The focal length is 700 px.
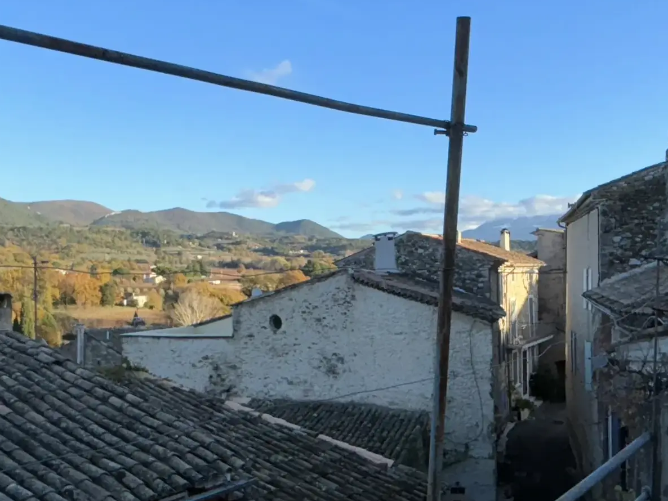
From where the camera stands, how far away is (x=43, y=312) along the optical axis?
47.3m

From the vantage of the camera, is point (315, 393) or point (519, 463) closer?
point (315, 393)

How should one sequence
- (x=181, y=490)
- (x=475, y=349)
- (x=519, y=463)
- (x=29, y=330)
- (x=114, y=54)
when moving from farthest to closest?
(x=29, y=330) > (x=519, y=463) > (x=475, y=349) > (x=181, y=490) > (x=114, y=54)

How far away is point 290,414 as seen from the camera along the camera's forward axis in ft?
48.8

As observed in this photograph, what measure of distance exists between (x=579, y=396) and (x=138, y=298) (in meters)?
47.6

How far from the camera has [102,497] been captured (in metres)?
5.72

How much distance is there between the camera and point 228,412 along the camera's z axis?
12482 millimetres

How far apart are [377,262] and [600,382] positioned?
997 centimetres

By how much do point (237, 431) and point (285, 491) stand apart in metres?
2.17

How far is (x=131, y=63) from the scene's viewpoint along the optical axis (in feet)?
9.38

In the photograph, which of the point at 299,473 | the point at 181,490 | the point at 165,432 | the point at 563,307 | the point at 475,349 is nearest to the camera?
the point at 181,490

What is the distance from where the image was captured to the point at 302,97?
12.2 ft

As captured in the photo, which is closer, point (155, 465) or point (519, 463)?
point (155, 465)

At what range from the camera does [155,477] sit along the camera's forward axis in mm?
6189

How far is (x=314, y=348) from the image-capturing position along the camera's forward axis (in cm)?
1574

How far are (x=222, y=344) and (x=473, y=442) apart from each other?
619 cm

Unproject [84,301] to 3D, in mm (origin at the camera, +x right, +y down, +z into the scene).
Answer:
(-21116, 4383, 59509)

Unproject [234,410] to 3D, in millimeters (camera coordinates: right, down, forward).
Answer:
(-1824, 2955, 12753)

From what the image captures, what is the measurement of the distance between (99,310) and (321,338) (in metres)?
43.9

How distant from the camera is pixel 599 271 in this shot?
1516cm

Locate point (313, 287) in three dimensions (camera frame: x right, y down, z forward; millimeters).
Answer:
(-457, 843, 15660)

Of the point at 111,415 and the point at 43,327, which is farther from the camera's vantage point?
the point at 43,327

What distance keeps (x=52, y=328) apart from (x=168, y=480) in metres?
42.4
